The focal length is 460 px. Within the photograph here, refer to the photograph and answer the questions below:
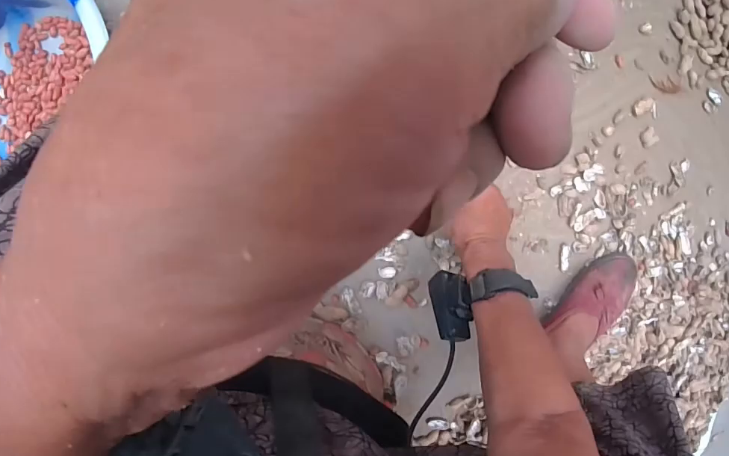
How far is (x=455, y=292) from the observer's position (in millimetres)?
428

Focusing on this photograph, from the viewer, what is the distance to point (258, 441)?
11.68 inches

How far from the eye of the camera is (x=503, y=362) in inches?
13.69

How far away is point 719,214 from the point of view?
55.9 centimetres

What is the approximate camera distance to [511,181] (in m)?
0.55

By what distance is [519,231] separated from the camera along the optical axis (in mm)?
565

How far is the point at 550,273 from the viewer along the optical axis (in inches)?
22.76

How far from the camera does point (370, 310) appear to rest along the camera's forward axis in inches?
22.59

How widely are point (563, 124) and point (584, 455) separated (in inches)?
11.09

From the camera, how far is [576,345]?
0.50 m

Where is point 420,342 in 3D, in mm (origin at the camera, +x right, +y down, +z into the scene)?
(74, 149, 588)

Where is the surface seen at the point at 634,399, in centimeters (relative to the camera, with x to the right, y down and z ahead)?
(26.1, 16.0, 36.3)

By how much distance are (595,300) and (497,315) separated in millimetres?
227

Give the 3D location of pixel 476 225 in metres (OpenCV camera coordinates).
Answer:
(0.111, -0.003, 0.448)
